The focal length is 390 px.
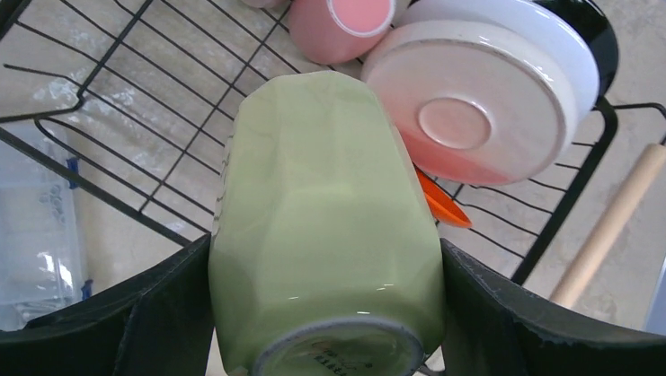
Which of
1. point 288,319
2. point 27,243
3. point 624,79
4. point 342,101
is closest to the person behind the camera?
point 288,319

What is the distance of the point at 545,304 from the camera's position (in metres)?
0.082

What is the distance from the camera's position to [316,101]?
0.141m

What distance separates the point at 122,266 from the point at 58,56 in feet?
0.683

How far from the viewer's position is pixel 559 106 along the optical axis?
0.298m

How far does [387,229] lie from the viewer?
0.108m

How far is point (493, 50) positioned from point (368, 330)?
255 mm

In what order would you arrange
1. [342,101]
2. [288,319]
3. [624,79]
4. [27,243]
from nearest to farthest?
[288,319] → [342,101] → [27,243] → [624,79]

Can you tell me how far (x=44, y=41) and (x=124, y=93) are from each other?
0.074m

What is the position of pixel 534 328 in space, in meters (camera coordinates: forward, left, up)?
(0.065, -0.034, -0.024)

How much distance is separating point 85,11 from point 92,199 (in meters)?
0.175

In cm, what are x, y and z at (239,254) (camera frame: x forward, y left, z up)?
(10.7, 2.5, -1.8)

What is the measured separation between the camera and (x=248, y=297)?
10.0cm

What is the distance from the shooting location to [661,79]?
22.48 inches

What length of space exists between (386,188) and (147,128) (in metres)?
0.332

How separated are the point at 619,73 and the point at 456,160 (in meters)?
0.349

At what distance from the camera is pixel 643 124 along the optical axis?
57.7 centimetres

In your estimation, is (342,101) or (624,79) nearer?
(342,101)

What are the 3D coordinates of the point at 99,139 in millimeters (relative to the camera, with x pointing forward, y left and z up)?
(376, 223, 46)

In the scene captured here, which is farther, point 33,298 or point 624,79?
point 624,79

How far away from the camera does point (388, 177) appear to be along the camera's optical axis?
12.1 cm

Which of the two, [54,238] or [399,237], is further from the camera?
[54,238]

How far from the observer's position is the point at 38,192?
1.121 feet
